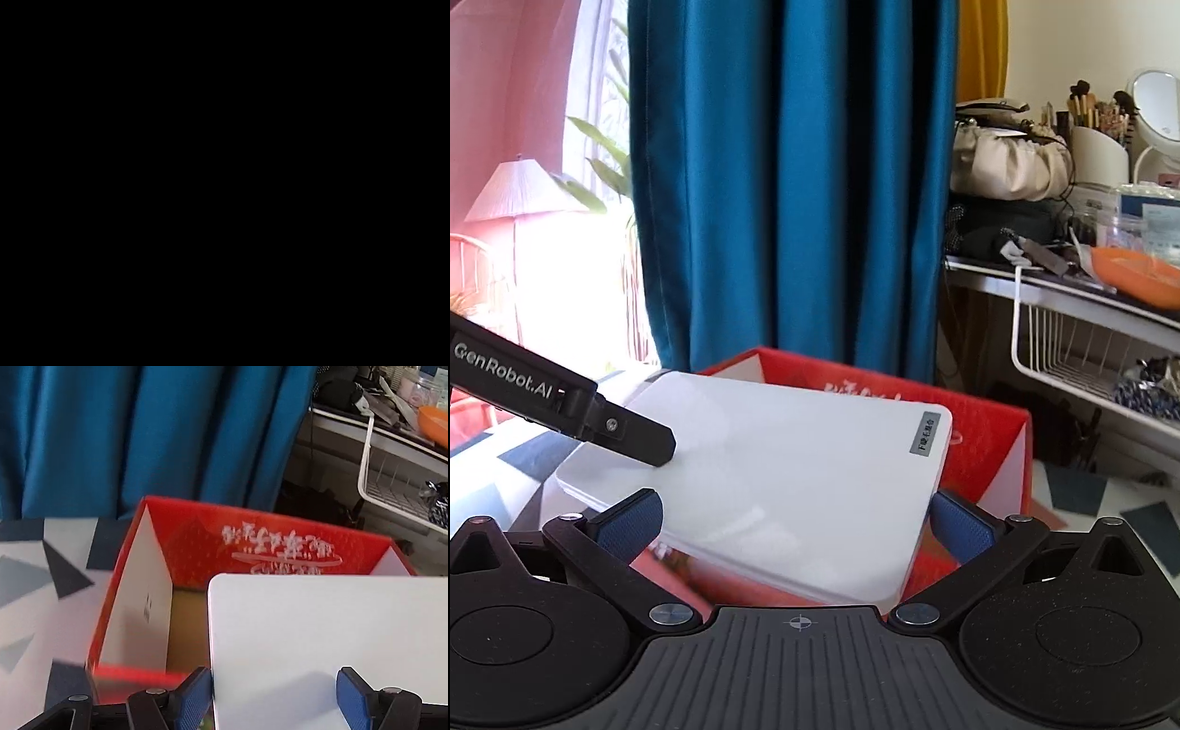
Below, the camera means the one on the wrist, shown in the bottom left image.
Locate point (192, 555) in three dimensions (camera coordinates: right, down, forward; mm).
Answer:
(-37, 8, 411)

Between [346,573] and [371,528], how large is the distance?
0.70 meters

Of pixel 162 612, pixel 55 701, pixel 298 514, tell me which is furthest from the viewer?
pixel 298 514

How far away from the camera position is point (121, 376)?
37.1 centimetres

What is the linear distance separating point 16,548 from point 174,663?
0.31 meters

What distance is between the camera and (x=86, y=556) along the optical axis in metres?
0.47

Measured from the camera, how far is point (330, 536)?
40.2 centimetres

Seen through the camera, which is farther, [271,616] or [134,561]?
[134,561]

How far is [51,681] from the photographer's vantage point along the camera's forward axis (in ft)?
1.00

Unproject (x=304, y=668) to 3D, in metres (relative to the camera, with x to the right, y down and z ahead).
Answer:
(0.036, 0.054, 0.150)

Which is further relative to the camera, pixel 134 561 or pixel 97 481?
pixel 97 481

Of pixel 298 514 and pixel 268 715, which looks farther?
pixel 298 514

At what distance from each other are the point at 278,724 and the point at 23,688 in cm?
28.2

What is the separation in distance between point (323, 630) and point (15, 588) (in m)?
0.40

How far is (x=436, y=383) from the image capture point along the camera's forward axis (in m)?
0.57

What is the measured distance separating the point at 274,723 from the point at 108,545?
42.3 cm

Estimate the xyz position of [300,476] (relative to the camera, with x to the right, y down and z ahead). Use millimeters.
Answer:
(228, -221, 1049)

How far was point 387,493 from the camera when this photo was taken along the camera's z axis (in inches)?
21.19

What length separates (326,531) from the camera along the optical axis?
0.40m

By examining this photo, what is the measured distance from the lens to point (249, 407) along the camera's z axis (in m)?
0.44

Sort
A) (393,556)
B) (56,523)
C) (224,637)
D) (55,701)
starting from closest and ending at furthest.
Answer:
(224,637)
(55,701)
(393,556)
(56,523)

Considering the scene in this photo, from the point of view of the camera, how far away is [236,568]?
1.381ft

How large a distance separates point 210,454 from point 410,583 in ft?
1.19
